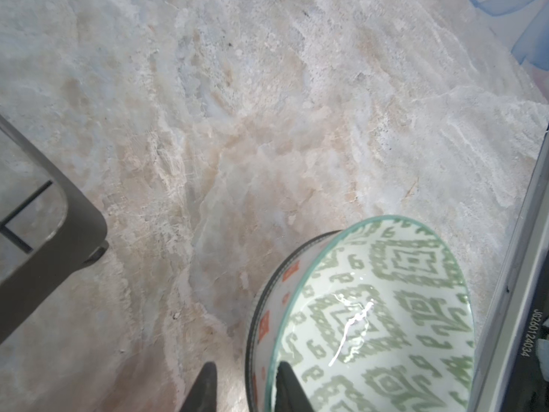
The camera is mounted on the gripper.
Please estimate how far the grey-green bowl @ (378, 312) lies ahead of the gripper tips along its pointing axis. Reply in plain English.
Along the tool axis, the grey-green bowl @ (378, 312) sits beyond the tool tip by 5.1 centimetres.
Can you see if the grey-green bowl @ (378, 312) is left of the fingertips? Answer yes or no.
No
